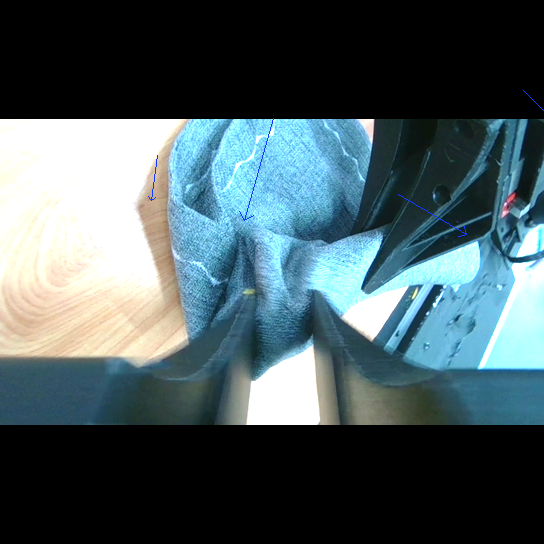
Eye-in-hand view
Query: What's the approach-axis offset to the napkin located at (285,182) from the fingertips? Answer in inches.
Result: 2.9
